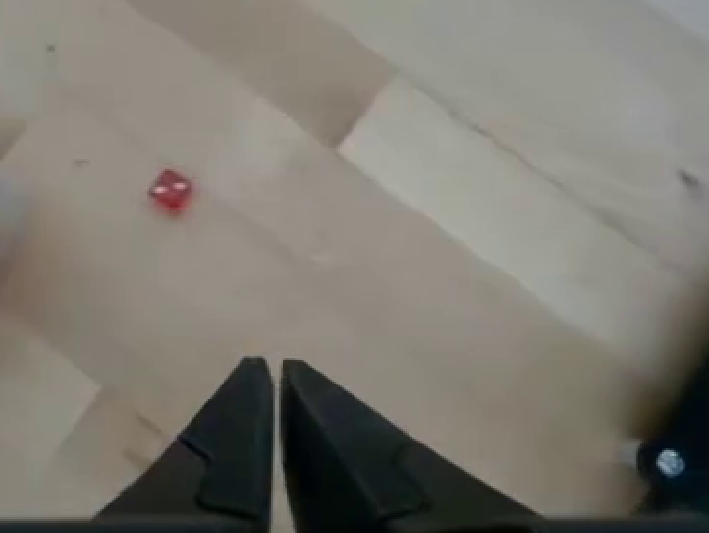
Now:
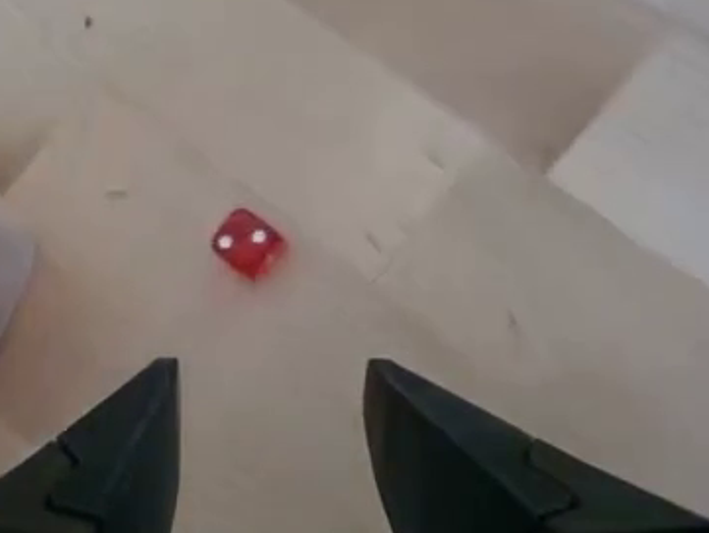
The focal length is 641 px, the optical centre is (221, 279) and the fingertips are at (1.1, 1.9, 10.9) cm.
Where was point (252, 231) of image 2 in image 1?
[175, 183]
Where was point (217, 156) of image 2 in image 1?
[145, 137]
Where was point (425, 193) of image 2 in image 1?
[270, 161]
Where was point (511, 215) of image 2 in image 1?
[318, 173]
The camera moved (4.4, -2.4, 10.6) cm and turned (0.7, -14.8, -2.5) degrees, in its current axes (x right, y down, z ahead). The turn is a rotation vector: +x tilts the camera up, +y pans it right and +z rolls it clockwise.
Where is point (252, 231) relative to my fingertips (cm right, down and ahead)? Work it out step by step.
Match in image 1: (175, 183)
Lens distortion: small
Corrected for the turn = (175, 183) rotated by (-0.7, 14.8, 2.5) degrees = (346, 191)
Disparity in x = 346 - 252 = 94 px
Pixels from centre = 346 - 221 = 125 px
Depth = (focal length * move right - pixels from centre * move ahead) / disparity = (641 * 4.4 - 125 * 10.6) / 94 = (2820.4 - 1325) / 94 = 1495.4 / 94 = 15.9 cm
Right of the camera = (x - centre x) * depth / focal length = (252 - 221) * 15.9 / 641 = 0.8 cm
Down from the camera = (y - centre y) * depth / focal length = (231 - 279) * 15.9 / 641 = -1.2 cm
Offset = (right, down, depth) - fingertips = (0.8, -1.2, 15.9) - (1.1, 1.9, 10.9) = (-0.3, -3.1, 5.0) cm
Between the fingers? no
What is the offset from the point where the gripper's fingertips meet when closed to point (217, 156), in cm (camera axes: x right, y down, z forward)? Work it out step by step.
Match in image 1: (145, 137)
Lens distortion: small
Corrected for the turn = (145, 137) rotated by (-0.7, 14.8, 2.5) degrees = (318, 145)
Disparity in x = 318 - 217 = 101 px
Pixels from centre = 318 - 221 = 97 px
Depth = (focal length * move right - pixels from centre * move ahead) / disparity = (641 * 4.4 - 97 * 10.6) / 101 = (2820.4 - 1028.2) / 101 = 1792.2 / 101 = 17.7 cm
Right of the camera = (x - centre x) * depth / focal length = (217 - 221) * 17.7 / 641 = -0.1 cm
Down from the camera = (y - centre y) * depth / focal length = (156 - 279) * 17.7 / 641 = -3.4 cm
Offset = (right, down, depth) - fingertips = (-0.1, -3.4, 17.7) - (1.1, 1.9, 10.9) = (-1.2, -5.3, 6.8) cm
Between the fingers? no
